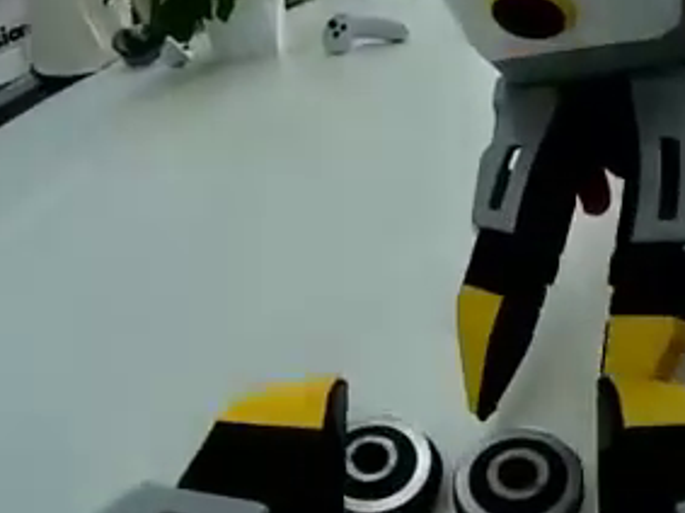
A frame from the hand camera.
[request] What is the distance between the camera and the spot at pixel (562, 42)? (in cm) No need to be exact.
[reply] 14 centimeters
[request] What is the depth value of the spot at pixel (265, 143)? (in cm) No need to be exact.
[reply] 47 centimeters
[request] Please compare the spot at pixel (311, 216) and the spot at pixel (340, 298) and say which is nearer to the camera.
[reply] the spot at pixel (340, 298)
